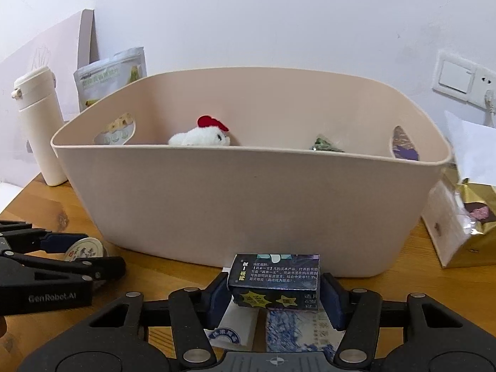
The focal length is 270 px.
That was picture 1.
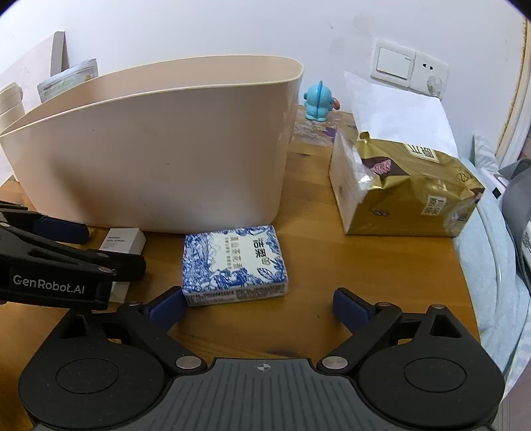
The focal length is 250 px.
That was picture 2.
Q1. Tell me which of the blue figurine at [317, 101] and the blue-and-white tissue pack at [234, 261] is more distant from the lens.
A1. The blue figurine

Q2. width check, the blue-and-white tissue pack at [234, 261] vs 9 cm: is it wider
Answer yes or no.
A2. No

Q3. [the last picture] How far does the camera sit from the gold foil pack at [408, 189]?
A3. 15.7 cm

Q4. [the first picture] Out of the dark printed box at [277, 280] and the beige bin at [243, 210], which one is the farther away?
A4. The beige bin

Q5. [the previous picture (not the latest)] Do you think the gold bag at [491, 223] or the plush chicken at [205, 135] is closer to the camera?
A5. The gold bag

